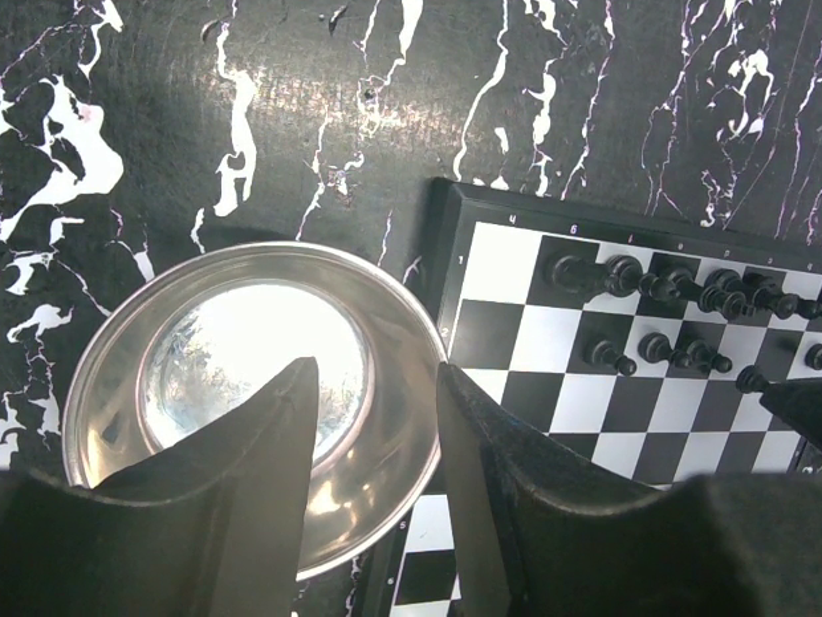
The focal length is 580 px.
From the middle of the image, which direction, left or right, should a sideways sweep go so that it meets the black pawn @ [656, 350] on its way to the border?
right
If this photo were mirrored horizontally, on which side of the gripper would the black pawn appear, right or left?
left
Which way must the camera pan, left or right, for the board @ [660, 423] to leave the frame without ever passing the middle?
left
